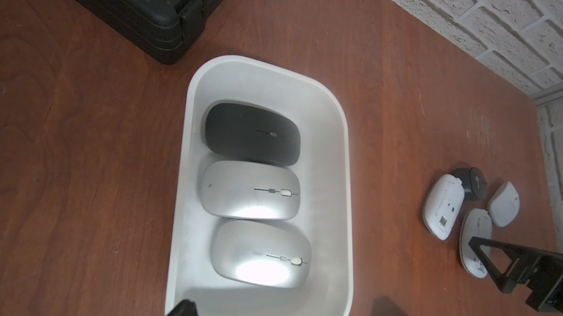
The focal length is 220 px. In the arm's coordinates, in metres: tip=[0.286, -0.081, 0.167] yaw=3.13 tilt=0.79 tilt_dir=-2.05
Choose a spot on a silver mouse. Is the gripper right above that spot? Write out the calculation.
Silver mouse: pixel (259, 253)
Going straight down, the gripper lands at: (229, 264)
Error right in the image ≈ 0.029 m
Error up in the image ≈ 0.008 m
Image right, in the arm's axes = (cos(yaw), sin(yaw)) = (cos(3.13), sin(3.13)) = (-1.000, 0.012)
Image up, in the arm's axes = (-sin(yaw), cos(yaw)) = (-0.012, -1.000)
Move = error right * image right + error up * image up = 0.029 * (-1.000, 0.012) + 0.008 * (-0.012, -1.000) = (-0.029, -0.008) m
Target = tip + move = (0.286, -0.081) + (-0.029, -0.008) = (0.257, -0.089) m
Distance to move = sqrt((-0.029)^2 + (-0.008)^2) = 0.030 m
Lined up (within 0.02 m)? 0.030 >= 0.02, so no
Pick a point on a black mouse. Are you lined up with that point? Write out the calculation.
Black mouse: pixel (250, 133)
Going straight down, the gripper lands at: (229, 264)
Error right in the image ≈ 0.015 m
Error up in the image ≈ 0.124 m
Image right, in the arm's axes = (cos(yaw), sin(yaw)) = (cos(3.13), sin(3.13)) = (-1.000, 0.012)
Image up, in the arm's axes = (-sin(yaw), cos(yaw)) = (-0.012, -1.000)
Move = error right * image right + error up * image up = 0.015 * (-1.000, 0.012) + 0.124 * (-0.012, -1.000) = (-0.016, -0.124) m
Target = tip + move = (0.286, -0.081) + (-0.016, -0.124) = (0.270, -0.205) m
Distance to move = sqrt((-0.016)^2 + (-0.124)^2) = 0.125 m
Lined up (within 0.02 m)? 0.125 >= 0.02, so no
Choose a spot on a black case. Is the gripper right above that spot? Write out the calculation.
Black case: pixel (157, 9)
Going straight down, the gripper lands at: (229, 264)
Error right in the image ≈ -0.076 m
Error up in the image ≈ 0.197 m
Image right, in the arm's axes = (cos(yaw), sin(yaw)) = (cos(3.13), sin(3.13)) = (-1.000, 0.012)
Image up, in the arm's axes = (-sin(yaw), cos(yaw)) = (-0.012, -1.000)
Move = error right * image right + error up * image up = -0.076 * (-1.000, 0.012) + 0.197 * (-0.012, -1.000) = (0.074, -0.198) m
Target = tip + move = (0.286, -0.081) + (0.074, -0.198) = (0.360, -0.279) m
Distance to move = sqrt(0.074^2 + (-0.198)^2) = 0.211 m
Lined up (within 0.02 m)? 0.211 >= 0.02, so no
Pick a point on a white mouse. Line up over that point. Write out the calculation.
White mouse: pixel (443, 203)
Going straight down, the gripper lands at: (229, 264)
Error right in the image ≈ 0.337 m
Error up in the image ≈ 0.068 m
Image right, in the arm's axes = (cos(yaw), sin(yaw)) = (cos(3.13), sin(3.13)) = (-1.000, 0.012)
Image up, in the arm's axes = (-sin(yaw), cos(yaw)) = (-0.012, -1.000)
Move = error right * image right + error up * image up = 0.337 * (-1.000, 0.012) + 0.068 * (-0.012, -1.000) = (-0.338, -0.064) m
Target = tip + move = (0.286, -0.081) + (-0.338, -0.064) = (-0.052, -0.145) m
Distance to move = sqrt((-0.338)^2 + (-0.064)^2) = 0.344 m
Lined up to begin with (within 0.02 m)? 0.344 >= 0.02, so no
